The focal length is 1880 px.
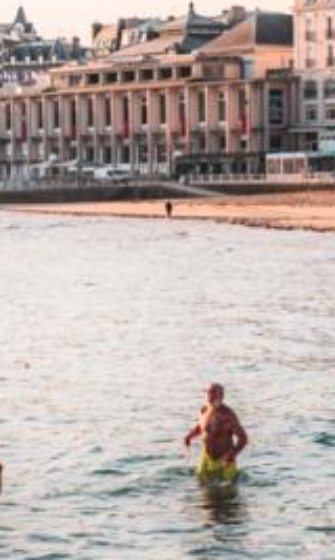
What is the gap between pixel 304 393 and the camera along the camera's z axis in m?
35.7

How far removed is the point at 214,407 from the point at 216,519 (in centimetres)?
197

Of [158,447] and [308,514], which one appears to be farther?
[158,447]

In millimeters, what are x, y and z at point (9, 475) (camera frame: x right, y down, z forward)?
(-2250, 2765, 26976)

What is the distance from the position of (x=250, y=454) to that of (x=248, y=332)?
20.2m

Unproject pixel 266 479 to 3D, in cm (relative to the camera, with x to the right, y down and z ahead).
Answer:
(138, 276, 2655)

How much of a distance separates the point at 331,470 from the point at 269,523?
375 cm

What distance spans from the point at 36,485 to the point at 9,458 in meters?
2.33

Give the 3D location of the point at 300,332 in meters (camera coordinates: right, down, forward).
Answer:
(3.39, 1.33, 48.48)

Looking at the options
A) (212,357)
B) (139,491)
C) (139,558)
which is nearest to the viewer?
(139,558)

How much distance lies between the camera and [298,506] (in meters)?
24.6

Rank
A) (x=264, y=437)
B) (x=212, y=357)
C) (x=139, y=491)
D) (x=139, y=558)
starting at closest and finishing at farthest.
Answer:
1. (x=139, y=558)
2. (x=139, y=491)
3. (x=264, y=437)
4. (x=212, y=357)

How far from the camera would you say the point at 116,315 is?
55.2 meters

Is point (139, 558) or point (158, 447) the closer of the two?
point (139, 558)

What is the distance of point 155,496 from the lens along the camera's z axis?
2533cm

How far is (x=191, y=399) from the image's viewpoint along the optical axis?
1371 inches

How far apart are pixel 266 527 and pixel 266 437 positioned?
6.95 metres

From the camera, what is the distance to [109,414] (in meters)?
32.9

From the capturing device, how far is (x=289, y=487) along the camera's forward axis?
25.9 metres

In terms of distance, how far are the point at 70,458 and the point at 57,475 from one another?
141 centimetres

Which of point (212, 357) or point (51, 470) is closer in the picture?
point (51, 470)

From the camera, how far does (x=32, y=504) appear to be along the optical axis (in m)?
24.9

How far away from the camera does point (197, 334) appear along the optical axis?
48424 millimetres
